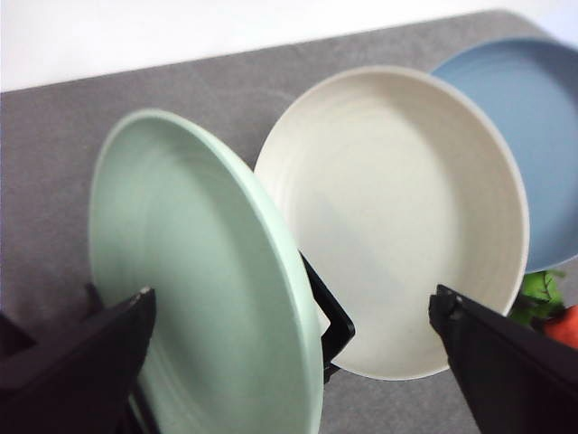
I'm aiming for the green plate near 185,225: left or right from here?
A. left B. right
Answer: A
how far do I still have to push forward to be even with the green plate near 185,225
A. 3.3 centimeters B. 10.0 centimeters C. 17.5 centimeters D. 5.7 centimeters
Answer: B
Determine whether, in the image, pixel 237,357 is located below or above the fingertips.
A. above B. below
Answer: B
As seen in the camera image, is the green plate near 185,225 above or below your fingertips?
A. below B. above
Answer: B
